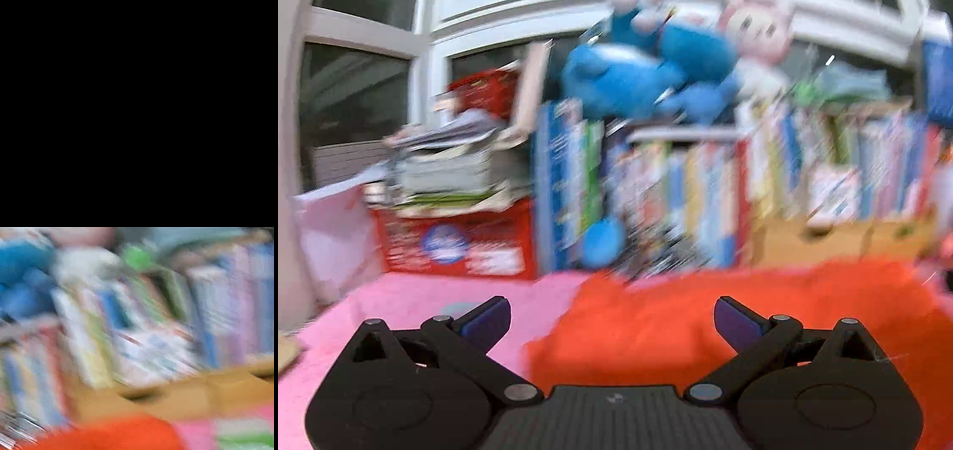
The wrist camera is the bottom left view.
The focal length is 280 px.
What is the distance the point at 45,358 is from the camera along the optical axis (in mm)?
518

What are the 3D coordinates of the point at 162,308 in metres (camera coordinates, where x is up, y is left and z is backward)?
(0.060, -0.049, -0.547)

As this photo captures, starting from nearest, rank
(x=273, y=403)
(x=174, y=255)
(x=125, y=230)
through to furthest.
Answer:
(x=273, y=403) < (x=174, y=255) < (x=125, y=230)

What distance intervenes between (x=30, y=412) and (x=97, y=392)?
0.515ft

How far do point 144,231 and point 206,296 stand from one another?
0.276 metres

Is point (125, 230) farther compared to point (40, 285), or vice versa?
point (125, 230)

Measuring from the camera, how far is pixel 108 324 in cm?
54.9

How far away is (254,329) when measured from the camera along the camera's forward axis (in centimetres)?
50.9

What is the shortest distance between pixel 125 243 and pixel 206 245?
21.3cm

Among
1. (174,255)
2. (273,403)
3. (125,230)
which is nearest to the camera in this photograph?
(273,403)

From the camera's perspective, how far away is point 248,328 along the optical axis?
504 mm

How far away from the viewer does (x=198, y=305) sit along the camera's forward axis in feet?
1.670

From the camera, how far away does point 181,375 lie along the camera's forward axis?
478 millimetres

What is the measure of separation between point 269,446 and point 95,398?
29.9cm

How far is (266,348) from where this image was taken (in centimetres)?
51.3

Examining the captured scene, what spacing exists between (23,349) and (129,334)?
0.217 meters

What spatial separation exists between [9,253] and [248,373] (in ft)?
1.632

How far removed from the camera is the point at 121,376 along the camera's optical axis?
541 millimetres

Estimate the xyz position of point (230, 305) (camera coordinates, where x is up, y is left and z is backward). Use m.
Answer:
(0.066, -0.170, -0.493)

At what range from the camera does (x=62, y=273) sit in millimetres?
566

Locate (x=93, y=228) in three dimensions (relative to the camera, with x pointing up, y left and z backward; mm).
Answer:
(243, 87, -571)

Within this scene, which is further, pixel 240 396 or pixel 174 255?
pixel 174 255

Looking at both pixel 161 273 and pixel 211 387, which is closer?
pixel 211 387
